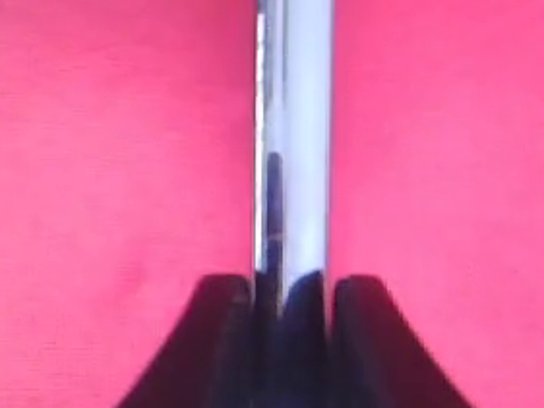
1. Which is closer to where the photo was taken from, the spot at pixel (361,29) or the spot at pixel (268,318)?
spot at pixel (268,318)
2. How far into the scene is the spot at pixel (153,333), counting from the camera? I need it in m. Number only.
0.155
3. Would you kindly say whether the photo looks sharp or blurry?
Blurry
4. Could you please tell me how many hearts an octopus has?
Three
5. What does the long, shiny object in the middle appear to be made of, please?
Apparently metal
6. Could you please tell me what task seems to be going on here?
Gripping or approaching a long, thin object
7. How far back from the lens is the spot at pixel (293,6)? I need it in m. Number only.
0.105
8. Estimate depth: the spot at pixel (384,80). I need it in m. Number only.
0.153
